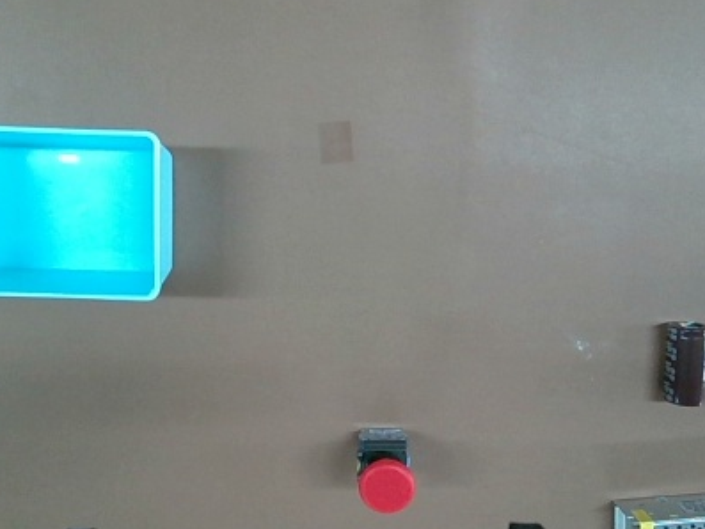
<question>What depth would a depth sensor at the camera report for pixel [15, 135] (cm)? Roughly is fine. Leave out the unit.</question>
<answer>46</answer>
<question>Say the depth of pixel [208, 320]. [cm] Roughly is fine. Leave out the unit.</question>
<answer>53</answer>
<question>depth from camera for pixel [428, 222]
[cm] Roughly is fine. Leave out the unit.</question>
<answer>52</answer>
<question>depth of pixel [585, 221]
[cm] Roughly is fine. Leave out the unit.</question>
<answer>53</answer>
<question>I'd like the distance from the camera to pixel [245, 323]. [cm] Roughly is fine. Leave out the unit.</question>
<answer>53</answer>
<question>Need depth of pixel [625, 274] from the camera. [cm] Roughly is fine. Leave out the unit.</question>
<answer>53</answer>
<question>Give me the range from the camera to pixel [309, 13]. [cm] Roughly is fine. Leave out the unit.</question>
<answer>50</answer>
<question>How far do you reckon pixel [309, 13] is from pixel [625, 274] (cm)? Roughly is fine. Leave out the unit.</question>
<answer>31</answer>
